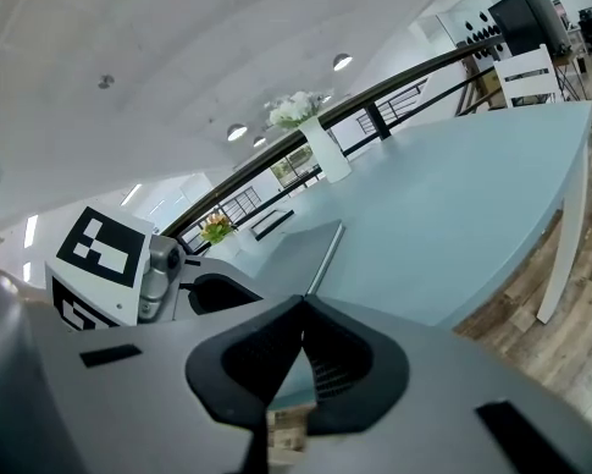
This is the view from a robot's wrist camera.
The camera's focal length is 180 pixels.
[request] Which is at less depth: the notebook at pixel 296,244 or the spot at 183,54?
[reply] The notebook at pixel 296,244 is nearer the lens.
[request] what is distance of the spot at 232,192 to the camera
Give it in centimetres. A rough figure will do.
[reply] 98 cm or so.
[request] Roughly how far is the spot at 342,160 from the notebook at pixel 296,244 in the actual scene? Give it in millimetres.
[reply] My estimate is 404 mm.
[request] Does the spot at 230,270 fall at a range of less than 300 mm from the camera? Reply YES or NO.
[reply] YES
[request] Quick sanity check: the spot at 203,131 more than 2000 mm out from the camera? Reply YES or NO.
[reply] YES
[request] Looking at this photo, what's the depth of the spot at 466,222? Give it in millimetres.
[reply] About 155 mm.
